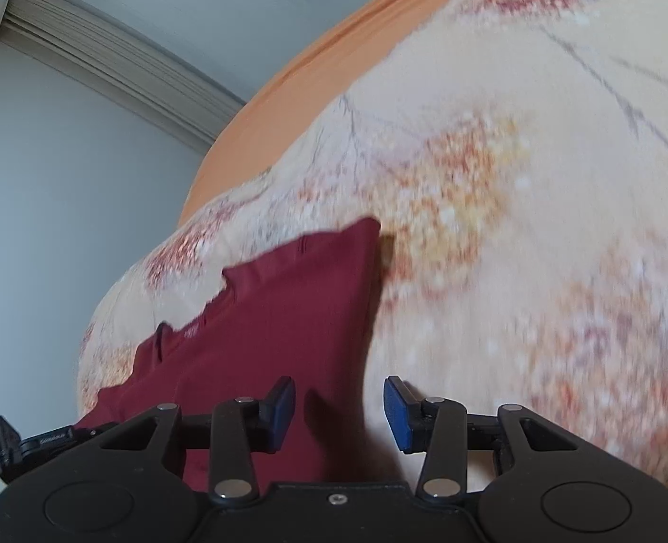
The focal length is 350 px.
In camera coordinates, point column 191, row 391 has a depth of 22.1 centimetres.
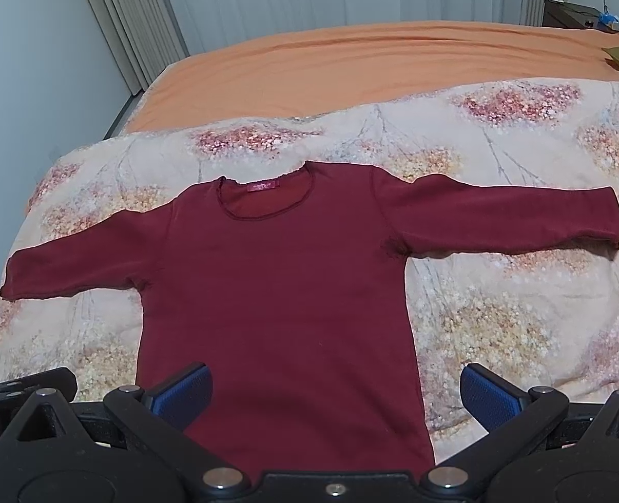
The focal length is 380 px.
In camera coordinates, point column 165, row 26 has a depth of 204.8 centimetres.
